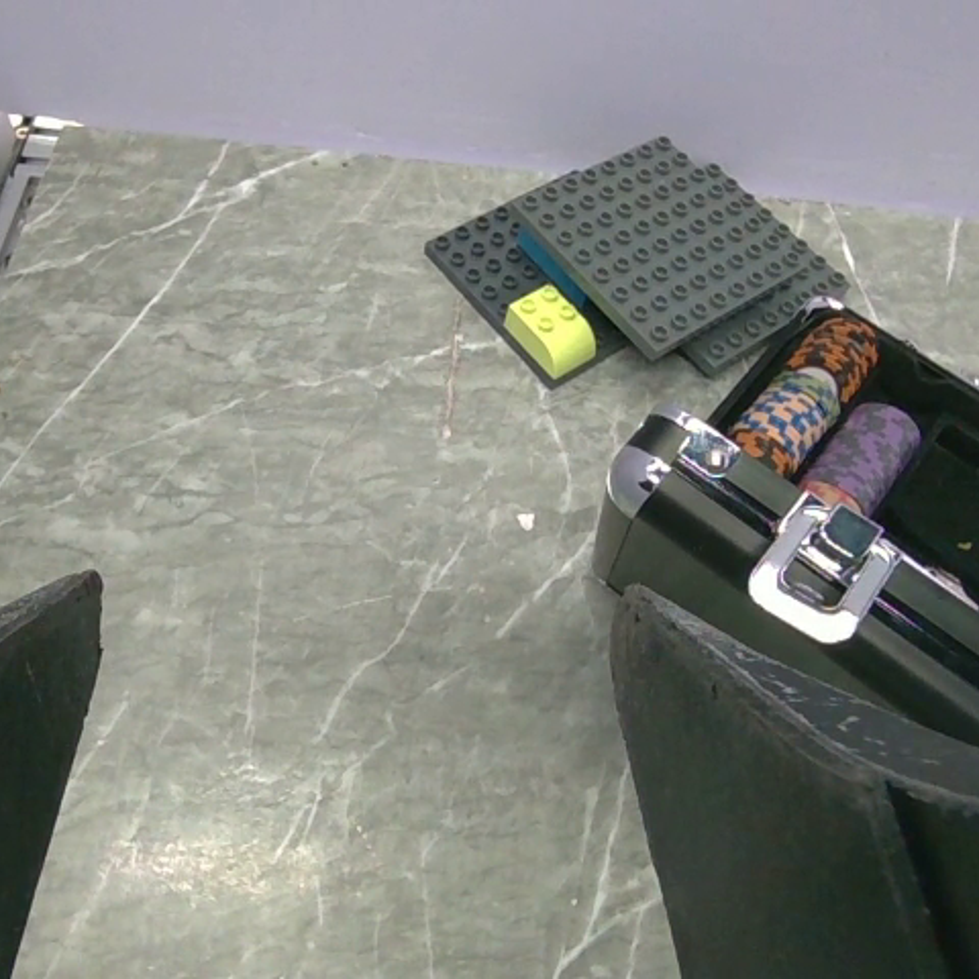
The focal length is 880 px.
From the camera, how far is the purple tube (m)? A rough figure will do.
The depth is 0.45 metres.
Which direction, left or right, aligns the end effector with the purple tube?
Right.
